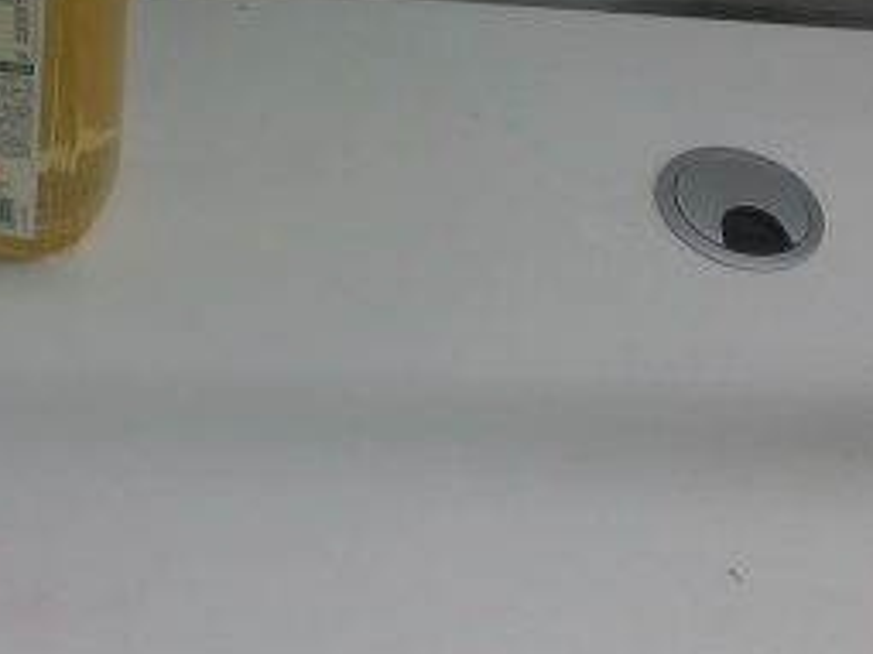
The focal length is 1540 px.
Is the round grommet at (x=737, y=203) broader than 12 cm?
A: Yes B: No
B: No
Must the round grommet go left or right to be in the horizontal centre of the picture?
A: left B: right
A: left
